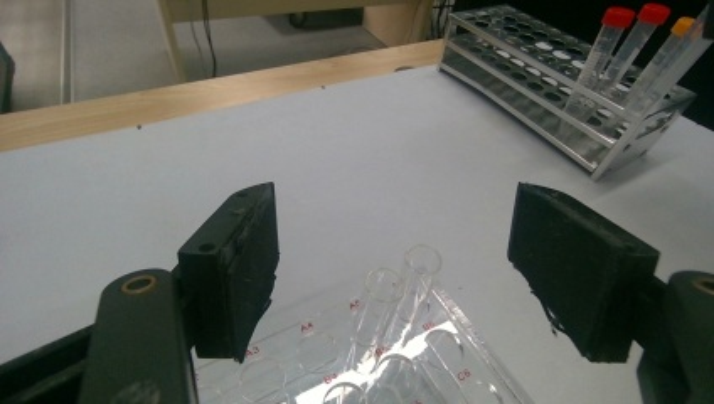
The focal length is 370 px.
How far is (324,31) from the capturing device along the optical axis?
2.203 metres

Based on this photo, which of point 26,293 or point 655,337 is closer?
point 655,337

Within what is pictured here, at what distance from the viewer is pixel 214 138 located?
1.151 ft

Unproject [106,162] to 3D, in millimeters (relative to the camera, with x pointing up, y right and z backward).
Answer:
(35, -217, -316)

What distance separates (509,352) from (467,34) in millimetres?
380

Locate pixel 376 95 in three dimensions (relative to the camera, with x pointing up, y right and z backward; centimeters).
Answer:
(12.7, 2.3, -43.2)

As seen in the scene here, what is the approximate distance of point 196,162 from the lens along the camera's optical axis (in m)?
0.326

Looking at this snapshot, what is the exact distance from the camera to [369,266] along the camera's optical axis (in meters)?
0.267

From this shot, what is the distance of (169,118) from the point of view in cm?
39.8

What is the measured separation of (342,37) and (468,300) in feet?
7.162

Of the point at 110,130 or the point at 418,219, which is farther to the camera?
the point at 110,130

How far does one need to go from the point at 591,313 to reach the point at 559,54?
0.394 m

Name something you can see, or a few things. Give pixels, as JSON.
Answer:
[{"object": "metal rack", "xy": [541, 79]}]

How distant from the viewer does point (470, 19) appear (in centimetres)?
43.6

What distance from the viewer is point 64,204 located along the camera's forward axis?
28.0 cm

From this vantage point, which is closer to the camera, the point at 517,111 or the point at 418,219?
the point at 418,219

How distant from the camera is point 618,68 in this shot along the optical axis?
35.3 cm

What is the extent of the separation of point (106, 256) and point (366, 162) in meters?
0.219
